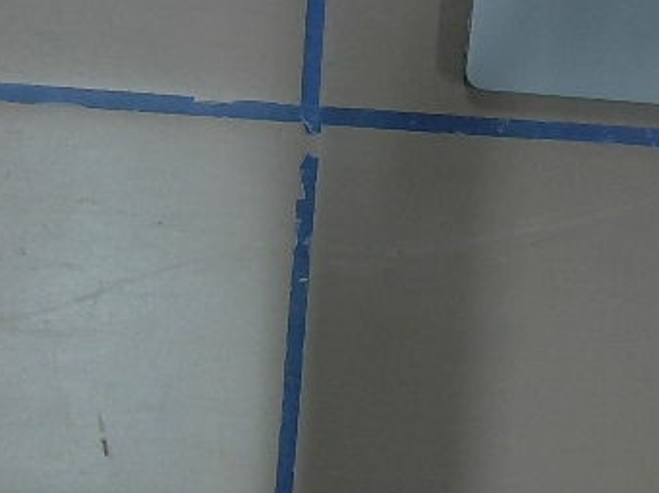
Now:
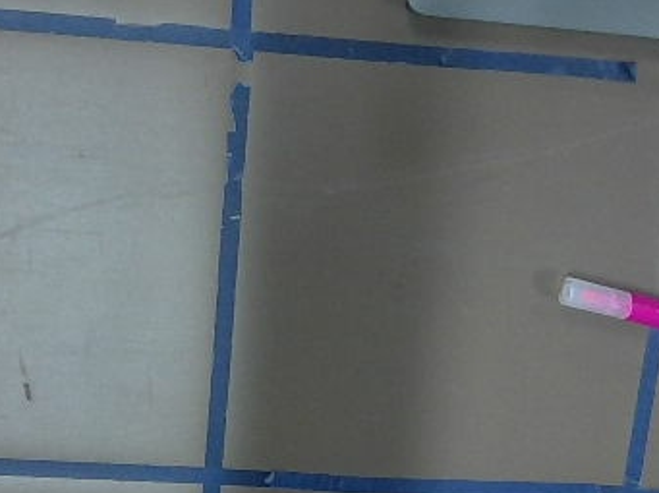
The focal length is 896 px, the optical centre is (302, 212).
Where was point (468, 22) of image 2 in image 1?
[522, 95]
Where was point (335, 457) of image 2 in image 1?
out of view
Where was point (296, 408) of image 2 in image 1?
[362, 464]
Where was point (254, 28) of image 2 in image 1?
[322, 103]
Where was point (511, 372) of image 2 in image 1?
[568, 427]
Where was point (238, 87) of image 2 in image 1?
[307, 158]
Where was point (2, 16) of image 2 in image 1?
[90, 95]
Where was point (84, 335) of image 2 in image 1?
[160, 393]
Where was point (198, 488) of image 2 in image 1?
out of view
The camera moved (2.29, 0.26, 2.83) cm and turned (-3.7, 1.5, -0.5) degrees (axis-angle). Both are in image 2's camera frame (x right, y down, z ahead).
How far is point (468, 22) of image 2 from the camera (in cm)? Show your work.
Same point in image 1: (522, 95)
Lens distortion: small
Corrected for the turn = (522, 95) rotated by (3.7, -1.5, 0.5) degrees = (501, 38)
Parallax in x = 501 - 468 = 33 px
Pixels from centre = 501 - 302 = 199 px
Depth = (focal length × move right - pixels from centre × move ahead) / parallax = (896 × 2.29 - 199 × 2.83) / 33 = (2051.84 - 563.17) / 33 = 1488.67 / 33 = 45.1 cm
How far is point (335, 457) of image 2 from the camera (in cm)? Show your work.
Same point in image 1: out of view, so can't triangulate
Depth ≈ 50.5 cm
